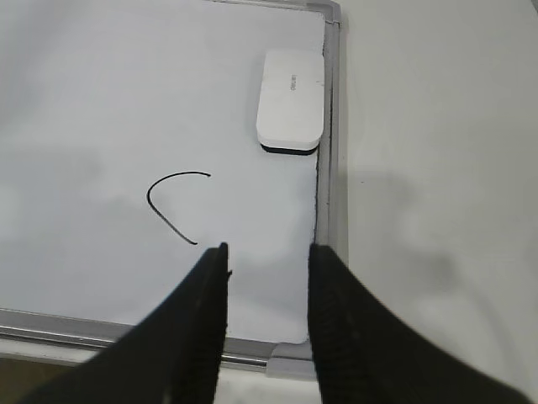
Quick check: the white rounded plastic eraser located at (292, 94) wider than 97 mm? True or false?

False.

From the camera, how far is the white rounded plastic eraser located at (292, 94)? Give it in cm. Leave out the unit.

39.5

